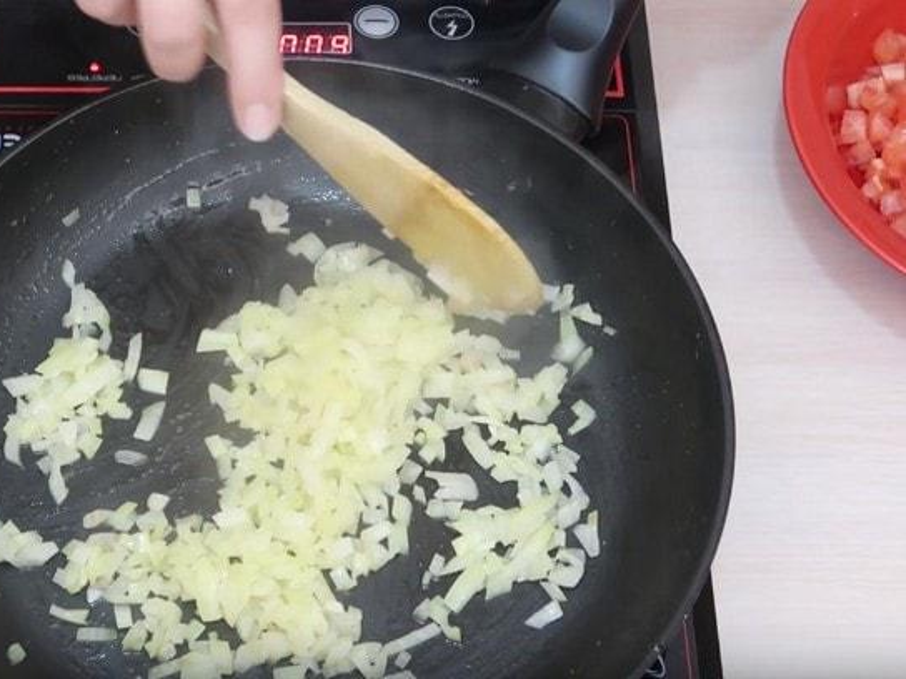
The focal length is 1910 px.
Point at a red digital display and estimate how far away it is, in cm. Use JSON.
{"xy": [317, 39], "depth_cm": 67.6}
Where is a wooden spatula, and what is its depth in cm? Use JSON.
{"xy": [412, 202], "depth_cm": 61.8}
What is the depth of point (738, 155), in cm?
67.2
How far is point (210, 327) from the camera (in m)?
0.647
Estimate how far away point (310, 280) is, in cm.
66.2
